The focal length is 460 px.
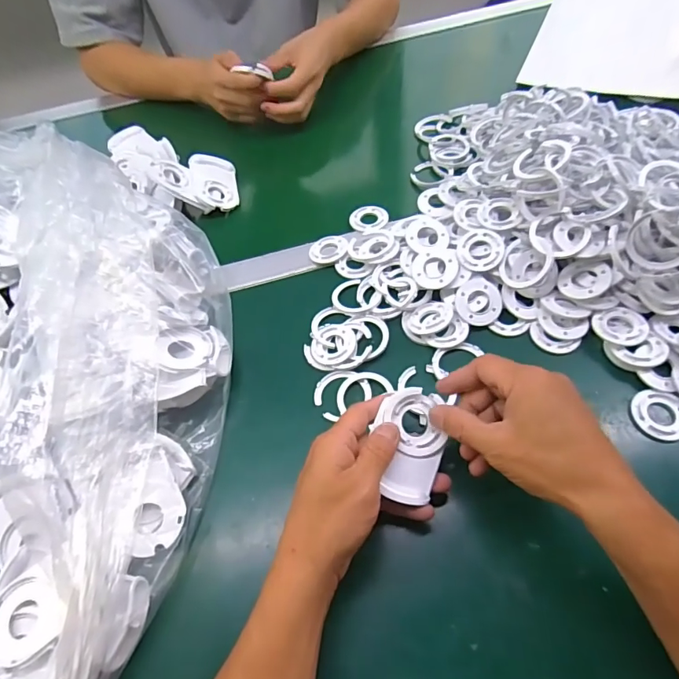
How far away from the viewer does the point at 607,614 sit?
1.011 ft

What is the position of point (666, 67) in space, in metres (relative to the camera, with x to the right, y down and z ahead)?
(0.496, -0.411, 0.704)

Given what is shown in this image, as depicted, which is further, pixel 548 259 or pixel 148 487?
pixel 548 259

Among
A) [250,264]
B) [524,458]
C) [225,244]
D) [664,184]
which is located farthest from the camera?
[225,244]

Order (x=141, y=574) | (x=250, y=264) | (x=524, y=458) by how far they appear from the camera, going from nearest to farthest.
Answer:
(x=524, y=458)
(x=141, y=574)
(x=250, y=264)

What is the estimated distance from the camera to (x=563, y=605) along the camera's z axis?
31.6cm

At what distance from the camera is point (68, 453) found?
1.219ft

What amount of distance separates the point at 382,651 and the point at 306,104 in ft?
2.040

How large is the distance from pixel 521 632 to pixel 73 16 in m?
0.924

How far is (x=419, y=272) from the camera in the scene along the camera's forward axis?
1.498ft

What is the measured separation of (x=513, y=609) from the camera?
0.323m

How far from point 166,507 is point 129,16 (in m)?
0.759

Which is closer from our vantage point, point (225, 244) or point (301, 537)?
point (301, 537)

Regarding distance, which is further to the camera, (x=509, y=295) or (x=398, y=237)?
(x=398, y=237)

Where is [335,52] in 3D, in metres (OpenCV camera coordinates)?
(-0.005, -0.411, 0.666)

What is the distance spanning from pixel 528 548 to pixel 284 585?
7.19 inches

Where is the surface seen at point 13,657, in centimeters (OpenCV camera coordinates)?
(-22.0, 21.4, 31.4)

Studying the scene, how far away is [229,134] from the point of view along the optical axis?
84.8 centimetres

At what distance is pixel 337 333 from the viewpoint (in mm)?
451

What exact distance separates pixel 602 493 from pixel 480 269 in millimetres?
243

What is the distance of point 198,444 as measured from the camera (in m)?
0.400

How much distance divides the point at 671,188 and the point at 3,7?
2.039 meters

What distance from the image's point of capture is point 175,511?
36.4 cm
